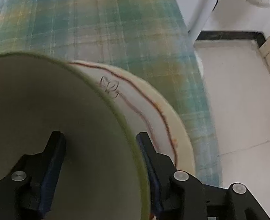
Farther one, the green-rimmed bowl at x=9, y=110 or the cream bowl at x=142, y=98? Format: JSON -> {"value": "cream bowl"}
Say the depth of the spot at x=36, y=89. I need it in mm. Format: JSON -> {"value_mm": 97}
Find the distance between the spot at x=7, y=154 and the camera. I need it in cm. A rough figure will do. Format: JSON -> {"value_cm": 11}
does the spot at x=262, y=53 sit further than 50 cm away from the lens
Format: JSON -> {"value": true}
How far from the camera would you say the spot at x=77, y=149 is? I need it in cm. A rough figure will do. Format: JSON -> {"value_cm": 11}
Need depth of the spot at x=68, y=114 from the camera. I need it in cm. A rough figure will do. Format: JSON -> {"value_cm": 10}
